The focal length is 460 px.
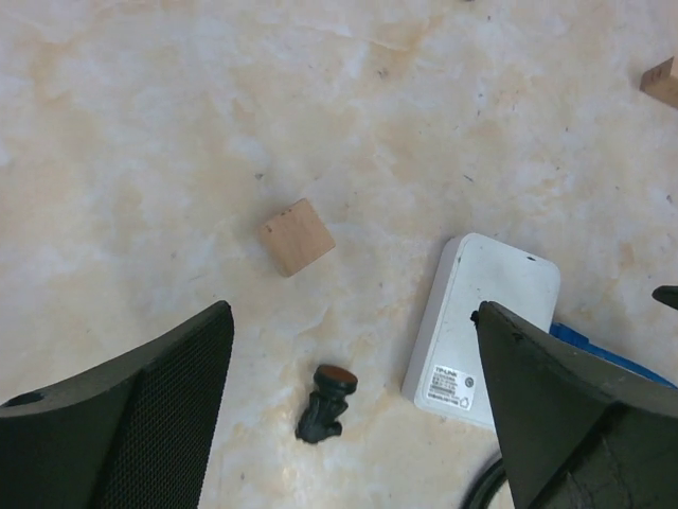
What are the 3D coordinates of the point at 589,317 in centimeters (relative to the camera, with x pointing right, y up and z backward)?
(16.5, -4.2, -29.4)

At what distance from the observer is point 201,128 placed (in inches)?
10.15

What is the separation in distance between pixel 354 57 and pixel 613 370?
24.2cm

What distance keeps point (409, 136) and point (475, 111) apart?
0.161 ft

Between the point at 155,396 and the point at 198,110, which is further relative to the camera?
the point at 198,110

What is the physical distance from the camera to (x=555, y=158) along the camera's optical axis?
299 mm

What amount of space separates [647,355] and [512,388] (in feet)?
0.826

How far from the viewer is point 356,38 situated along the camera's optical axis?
0.280m

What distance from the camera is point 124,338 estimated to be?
0.791 feet

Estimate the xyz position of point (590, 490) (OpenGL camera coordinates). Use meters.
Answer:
(0.044, -0.041, -0.077)

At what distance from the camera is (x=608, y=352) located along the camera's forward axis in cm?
28.3

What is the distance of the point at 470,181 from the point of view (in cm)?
28.6

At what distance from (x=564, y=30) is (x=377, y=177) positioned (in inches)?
6.92

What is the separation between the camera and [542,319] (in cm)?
26.3

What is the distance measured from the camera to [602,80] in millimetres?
312

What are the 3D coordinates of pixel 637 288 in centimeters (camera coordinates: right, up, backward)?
(20.4, -2.4, -30.3)

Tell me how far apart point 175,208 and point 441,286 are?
154mm

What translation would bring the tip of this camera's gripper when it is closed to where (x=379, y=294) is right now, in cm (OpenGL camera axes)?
(1.9, -0.4, -12.0)

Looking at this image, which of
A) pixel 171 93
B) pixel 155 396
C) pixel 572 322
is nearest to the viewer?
pixel 155 396

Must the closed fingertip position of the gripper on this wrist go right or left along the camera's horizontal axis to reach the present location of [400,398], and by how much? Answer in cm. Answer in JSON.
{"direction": "right", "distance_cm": 3.1}

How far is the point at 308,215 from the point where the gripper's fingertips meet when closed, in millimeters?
96

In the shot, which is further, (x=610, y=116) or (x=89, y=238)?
(x=610, y=116)

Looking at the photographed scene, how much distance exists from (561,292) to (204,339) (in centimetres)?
24.8

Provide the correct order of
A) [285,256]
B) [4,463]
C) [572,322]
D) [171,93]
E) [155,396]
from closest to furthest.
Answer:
[4,463] → [155,396] → [285,256] → [171,93] → [572,322]

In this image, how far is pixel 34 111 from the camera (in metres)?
0.242

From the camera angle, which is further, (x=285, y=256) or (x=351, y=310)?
(x=351, y=310)

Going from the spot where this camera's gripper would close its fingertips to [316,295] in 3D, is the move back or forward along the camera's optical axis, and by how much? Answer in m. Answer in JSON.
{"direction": "forward", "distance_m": 0.113}
